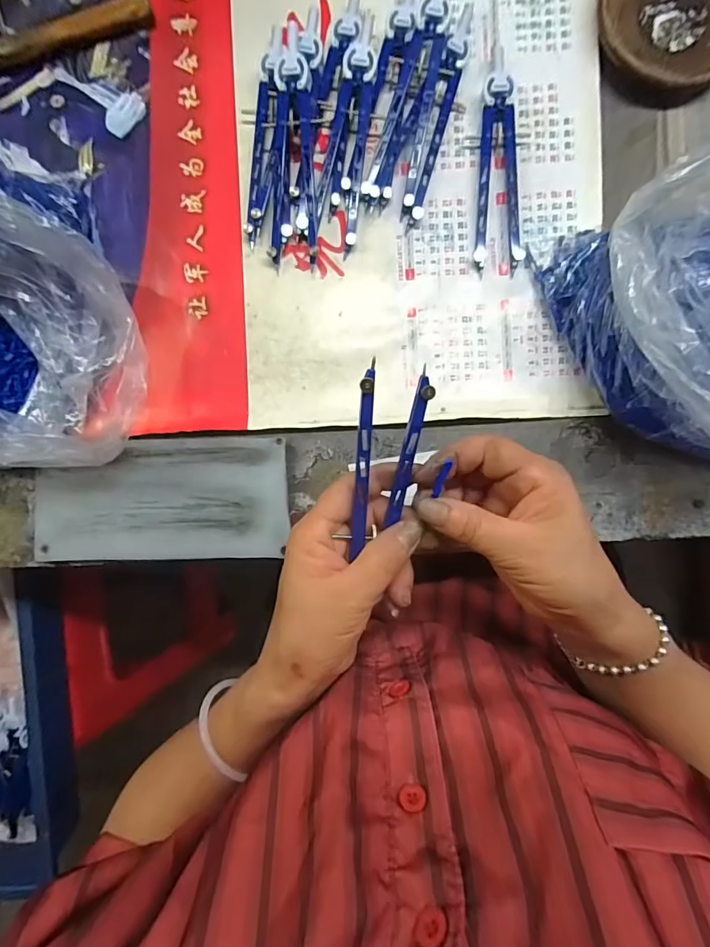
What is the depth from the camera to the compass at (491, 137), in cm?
33.4
